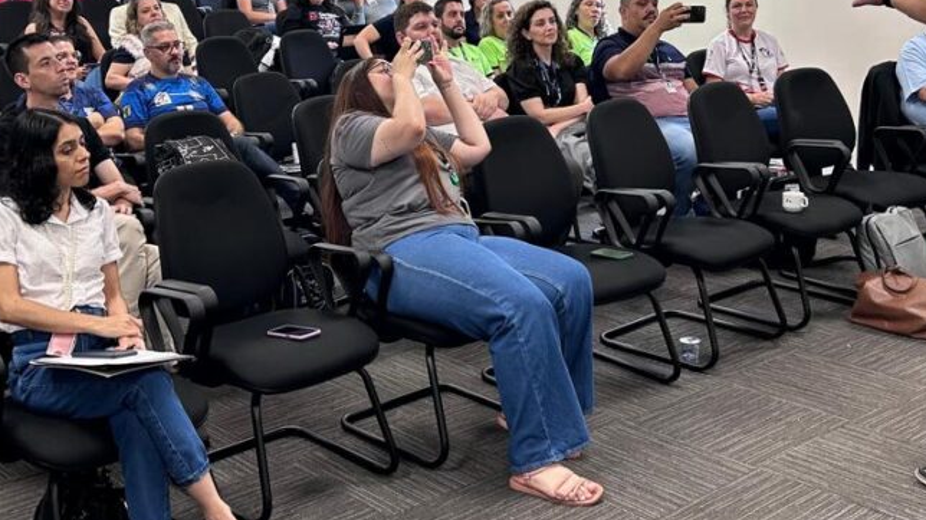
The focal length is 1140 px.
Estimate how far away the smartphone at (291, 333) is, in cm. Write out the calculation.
Opposite edges: (268, 330), (320, 335)
Physical size across the view ≈ 13.1 cm
Size in the image = √((320 − 268)² + (335 − 330)²) = 52 px
Depth = focal length × physical size / size in the image = 1140 × 13.1 / 52 = 287.2 cm
